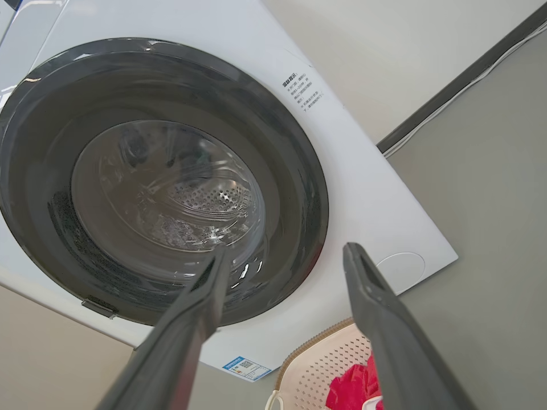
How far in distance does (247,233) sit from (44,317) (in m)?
0.947

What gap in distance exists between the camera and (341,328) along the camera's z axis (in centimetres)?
47.0

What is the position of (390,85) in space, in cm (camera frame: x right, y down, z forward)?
(30.7, -31.6, 71.5)

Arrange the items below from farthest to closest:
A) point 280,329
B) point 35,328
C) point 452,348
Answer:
point 35,328 → point 280,329 → point 452,348

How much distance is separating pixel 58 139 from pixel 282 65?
11.93 inches

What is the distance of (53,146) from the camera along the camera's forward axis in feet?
1.192

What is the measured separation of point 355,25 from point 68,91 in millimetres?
611

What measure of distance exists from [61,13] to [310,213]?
38.9 centimetres

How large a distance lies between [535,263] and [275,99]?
478 mm

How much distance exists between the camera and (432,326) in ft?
1.570

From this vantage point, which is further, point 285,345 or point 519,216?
point 285,345

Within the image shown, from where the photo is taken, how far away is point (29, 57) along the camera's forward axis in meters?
0.330

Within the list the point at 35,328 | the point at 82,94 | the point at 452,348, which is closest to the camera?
the point at 82,94

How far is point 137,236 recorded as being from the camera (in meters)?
0.504

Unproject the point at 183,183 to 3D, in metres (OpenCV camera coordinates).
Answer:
(-0.147, -0.035, 0.462)

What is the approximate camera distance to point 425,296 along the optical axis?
522mm

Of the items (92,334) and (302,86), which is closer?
(302,86)

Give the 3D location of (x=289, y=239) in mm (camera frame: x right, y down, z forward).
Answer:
(26, 55, 441)

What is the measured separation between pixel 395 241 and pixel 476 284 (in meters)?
0.167

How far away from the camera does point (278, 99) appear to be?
338 mm

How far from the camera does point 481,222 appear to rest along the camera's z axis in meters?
0.527

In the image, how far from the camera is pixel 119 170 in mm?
433

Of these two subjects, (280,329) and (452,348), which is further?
(280,329)
